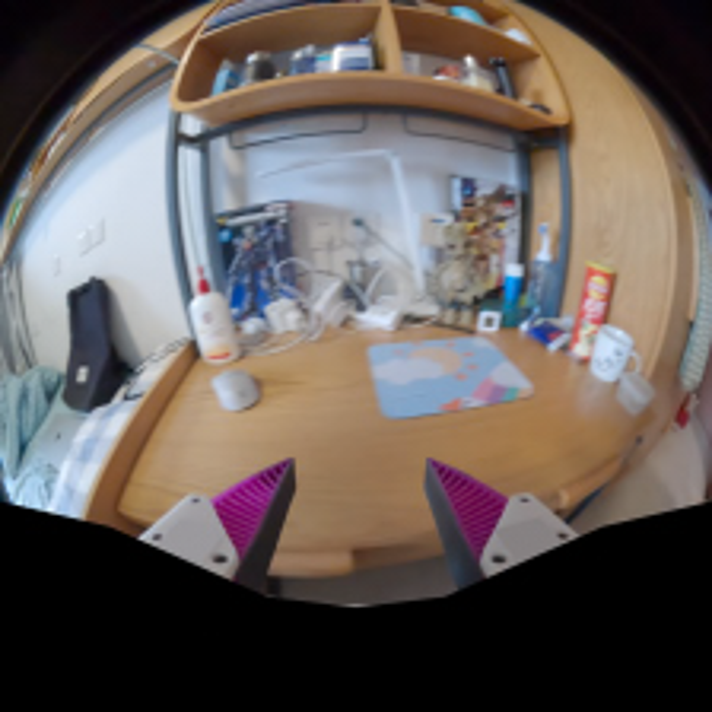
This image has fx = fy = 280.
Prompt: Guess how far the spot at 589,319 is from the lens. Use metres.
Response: Depth: 0.406 metres.

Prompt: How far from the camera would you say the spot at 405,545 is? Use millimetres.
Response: 221 millimetres, roughly.

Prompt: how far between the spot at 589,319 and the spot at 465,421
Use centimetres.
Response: Best guess: 36.3 centimetres.

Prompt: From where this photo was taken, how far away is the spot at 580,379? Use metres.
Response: Approximately 0.400 metres.

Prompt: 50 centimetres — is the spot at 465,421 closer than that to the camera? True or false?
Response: True.

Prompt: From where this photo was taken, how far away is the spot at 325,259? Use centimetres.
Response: Maybe 70.1 centimetres.

